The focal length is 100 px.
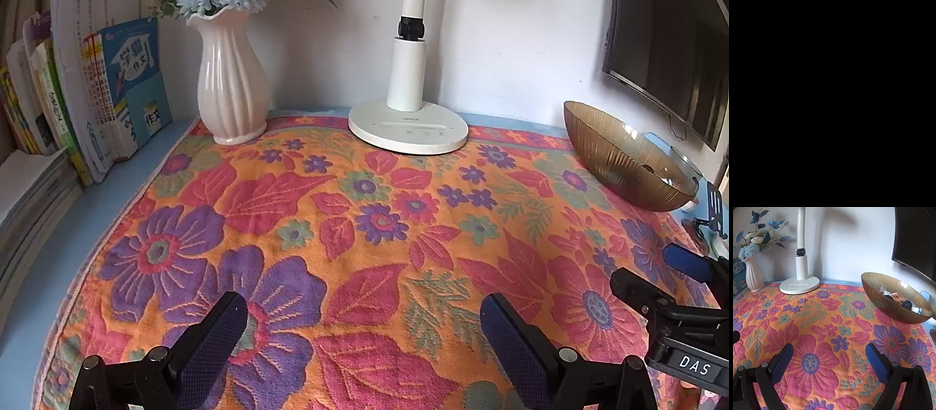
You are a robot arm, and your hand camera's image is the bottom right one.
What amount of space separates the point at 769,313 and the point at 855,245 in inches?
16.71

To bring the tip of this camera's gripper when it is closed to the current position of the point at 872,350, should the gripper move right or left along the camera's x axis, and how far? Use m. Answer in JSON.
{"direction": "right", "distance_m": 0.045}

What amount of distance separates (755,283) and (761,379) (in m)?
0.419

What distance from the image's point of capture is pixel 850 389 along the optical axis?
0.323 feet

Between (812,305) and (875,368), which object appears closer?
(875,368)

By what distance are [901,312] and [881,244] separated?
36.0cm

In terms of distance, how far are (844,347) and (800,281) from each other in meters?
0.304

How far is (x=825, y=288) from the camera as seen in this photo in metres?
0.342

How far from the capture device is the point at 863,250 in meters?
0.369

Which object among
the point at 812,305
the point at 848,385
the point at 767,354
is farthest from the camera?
the point at 812,305

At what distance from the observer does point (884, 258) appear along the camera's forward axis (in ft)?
1.240

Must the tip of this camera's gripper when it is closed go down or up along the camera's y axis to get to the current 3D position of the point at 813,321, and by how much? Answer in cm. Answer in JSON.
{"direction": "up", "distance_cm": 2.1}

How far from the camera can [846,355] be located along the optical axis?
0.146 m

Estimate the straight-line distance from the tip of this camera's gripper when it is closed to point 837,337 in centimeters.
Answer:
5.3

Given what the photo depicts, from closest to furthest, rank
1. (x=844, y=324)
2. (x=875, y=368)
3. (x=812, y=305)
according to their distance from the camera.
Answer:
(x=875, y=368) → (x=844, y=324) → (x=812, y=305)

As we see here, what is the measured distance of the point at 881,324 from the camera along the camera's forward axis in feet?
0.696

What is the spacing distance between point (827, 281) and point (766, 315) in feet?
0.881

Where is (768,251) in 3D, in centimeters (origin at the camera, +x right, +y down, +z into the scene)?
(-33.2, -30.6, 34.5)

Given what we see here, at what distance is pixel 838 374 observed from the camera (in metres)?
0.118

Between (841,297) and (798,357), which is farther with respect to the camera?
(841,297)

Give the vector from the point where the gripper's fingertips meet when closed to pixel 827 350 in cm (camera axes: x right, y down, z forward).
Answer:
(-0.4, 2.2, 2.7)

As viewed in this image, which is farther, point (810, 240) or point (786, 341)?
point (810, 240)

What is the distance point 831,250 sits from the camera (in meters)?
0.376

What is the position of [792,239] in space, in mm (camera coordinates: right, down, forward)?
(-181, -327, 329)

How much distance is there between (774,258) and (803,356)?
48.7 centimetres

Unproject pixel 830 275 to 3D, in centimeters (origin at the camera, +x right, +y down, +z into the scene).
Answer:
(-1.8, -15.9, 44.9)

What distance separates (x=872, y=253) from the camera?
1.226 ft
